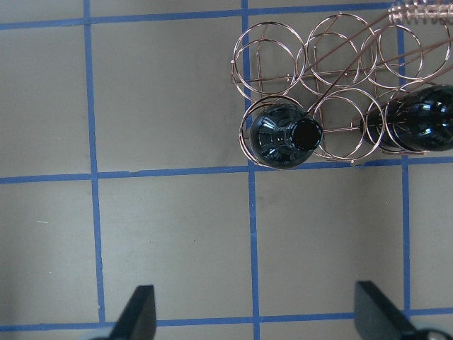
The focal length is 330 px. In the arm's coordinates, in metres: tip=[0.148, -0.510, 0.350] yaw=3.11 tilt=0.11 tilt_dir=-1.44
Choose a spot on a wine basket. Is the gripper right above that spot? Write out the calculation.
Wine basket: pixel (329, 107)
Where the gripper would land: (241, 211)
Gap right in the image ≈ 0.138 m
Gap up in the image ≈ 0.159 m
Image right, in the arm's axes = (cos(yaw), sin(yaw)) = (cos(3.11), sin(3.11)) = (-1.000, 0.032)
Image up, in the arm's axes = (-sin(yaw), cos(yaw)) = (-0.032, -1.000)
Move = gap right × image right + gap up × image up = 0.138 × (-1.000, 0.032) + 0.159 × (-0.032, -1.000) = (-0.143, -0.155) m
Goal = tip + move = (0.148, -0.510) + (-0.143, -0.155) = (0.005, -0.665) m
Length of the move = √((-0.143)² + (-0.155)²) = 0.211 m
Lined up (within 0.02 m)? 0.211 ≥ 0.02, so no
